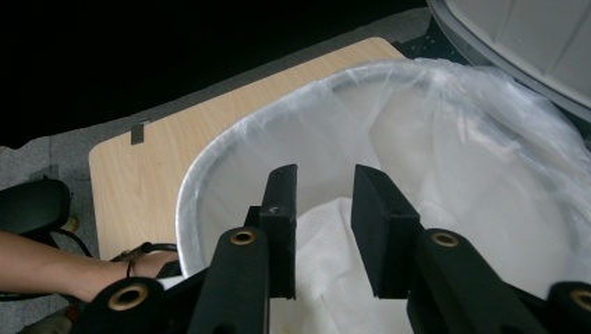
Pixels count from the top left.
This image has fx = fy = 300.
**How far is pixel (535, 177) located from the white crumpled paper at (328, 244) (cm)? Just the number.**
15

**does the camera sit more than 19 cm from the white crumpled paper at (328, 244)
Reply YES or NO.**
YES

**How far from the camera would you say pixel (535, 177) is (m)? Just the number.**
0.17

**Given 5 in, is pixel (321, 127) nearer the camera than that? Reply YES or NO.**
NO

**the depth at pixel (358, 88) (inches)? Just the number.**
9

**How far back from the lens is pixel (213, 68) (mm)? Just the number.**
1135

